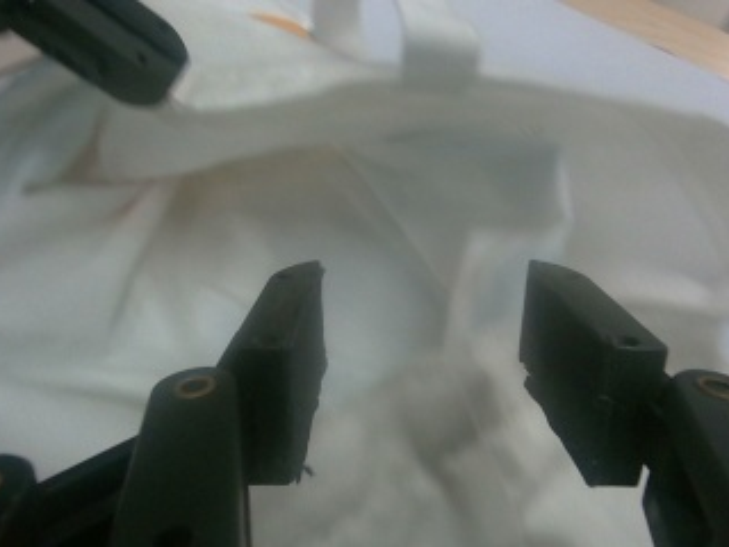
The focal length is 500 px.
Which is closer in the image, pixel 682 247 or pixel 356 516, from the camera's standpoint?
pixel 356 516

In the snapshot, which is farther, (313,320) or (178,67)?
(178,67)

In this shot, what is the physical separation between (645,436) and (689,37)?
0.440 m

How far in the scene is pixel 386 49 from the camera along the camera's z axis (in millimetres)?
339

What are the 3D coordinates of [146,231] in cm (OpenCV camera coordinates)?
(-10.6, -2.1, 24.4)

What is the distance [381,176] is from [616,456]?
21.3 cm

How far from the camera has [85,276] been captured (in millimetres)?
230

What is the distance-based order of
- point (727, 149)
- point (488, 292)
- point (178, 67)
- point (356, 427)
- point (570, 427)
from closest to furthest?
point (570, 427) < point (178, 67) < point (356, 427) < point (488, 292) < point (727, 149)

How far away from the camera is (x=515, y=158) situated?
276 mm

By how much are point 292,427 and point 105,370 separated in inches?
6.61

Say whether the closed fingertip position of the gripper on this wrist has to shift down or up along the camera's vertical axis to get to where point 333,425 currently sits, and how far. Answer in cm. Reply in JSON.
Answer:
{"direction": "down", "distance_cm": 5.3}

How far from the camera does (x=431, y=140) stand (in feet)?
0.914

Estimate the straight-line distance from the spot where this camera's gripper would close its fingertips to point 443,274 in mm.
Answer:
131

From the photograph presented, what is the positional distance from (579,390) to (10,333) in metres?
0.233

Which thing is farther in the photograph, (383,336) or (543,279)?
(383,336)

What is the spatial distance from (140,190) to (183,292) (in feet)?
0.212

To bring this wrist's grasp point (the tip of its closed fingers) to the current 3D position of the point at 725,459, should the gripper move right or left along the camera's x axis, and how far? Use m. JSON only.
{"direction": "right", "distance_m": 0.027}

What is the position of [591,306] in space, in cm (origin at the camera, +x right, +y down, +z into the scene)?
(3.8, 0.5, 8.1)

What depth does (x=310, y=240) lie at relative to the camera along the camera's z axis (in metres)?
0.250

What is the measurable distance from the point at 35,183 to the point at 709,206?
355 mm

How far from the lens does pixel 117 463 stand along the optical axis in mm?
65

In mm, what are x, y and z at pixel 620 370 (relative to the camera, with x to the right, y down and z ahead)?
(37, 14, 69)

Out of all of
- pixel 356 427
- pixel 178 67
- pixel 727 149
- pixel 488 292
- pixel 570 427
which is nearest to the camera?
pixel 570 427

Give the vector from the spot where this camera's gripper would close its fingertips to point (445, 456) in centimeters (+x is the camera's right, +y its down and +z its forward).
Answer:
(1.9, 6.5, 7.9)

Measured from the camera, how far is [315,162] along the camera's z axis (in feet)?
0.890

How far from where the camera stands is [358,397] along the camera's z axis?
0.202 meters

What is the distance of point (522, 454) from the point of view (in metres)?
0.188
